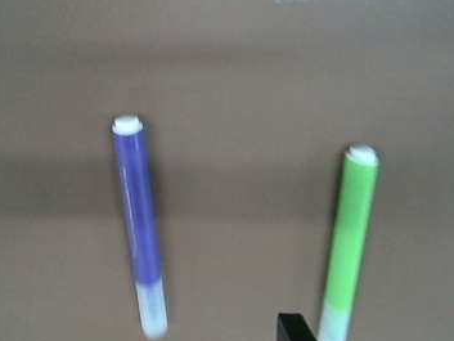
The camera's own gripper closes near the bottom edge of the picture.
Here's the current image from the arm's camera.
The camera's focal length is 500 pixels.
[INFO] the light green pen at pixel [360, 164] relative to gripper: Right by 112 millimetres, up by 40 millimetres, forward by 96 millimetres.
[INFO] the purple marker pen at pixel [129, 137] relative to gripper: Left by 7 millimetres, up by 54 millimetres, forward by 90 millimetres.
